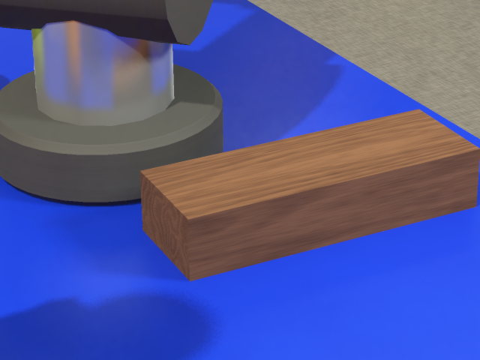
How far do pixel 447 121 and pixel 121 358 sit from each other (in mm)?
299

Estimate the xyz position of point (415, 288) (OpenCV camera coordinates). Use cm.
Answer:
(8.2, 5.0, 65.2)

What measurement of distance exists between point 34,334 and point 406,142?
0.721 ft

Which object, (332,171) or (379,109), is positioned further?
(379,109)

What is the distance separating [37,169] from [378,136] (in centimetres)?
17.7

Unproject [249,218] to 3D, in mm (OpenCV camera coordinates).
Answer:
(4, 18, 660)

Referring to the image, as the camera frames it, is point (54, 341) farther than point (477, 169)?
No

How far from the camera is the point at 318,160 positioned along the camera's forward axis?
69.9cm

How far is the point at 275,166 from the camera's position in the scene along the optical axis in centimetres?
69.3

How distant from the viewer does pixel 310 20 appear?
3205mm

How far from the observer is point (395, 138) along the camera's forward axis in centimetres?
72.1

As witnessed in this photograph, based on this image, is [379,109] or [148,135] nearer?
[148,135]

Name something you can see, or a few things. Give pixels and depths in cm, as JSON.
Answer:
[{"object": "block", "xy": [307, 192], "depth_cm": 66.9}]

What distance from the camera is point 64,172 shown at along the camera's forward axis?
0.719 m

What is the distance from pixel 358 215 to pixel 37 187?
16.9 centimetres

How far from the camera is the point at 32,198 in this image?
73.7 centimetres

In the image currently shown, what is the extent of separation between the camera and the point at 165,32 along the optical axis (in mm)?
700

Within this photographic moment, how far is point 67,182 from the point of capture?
0.721 metres
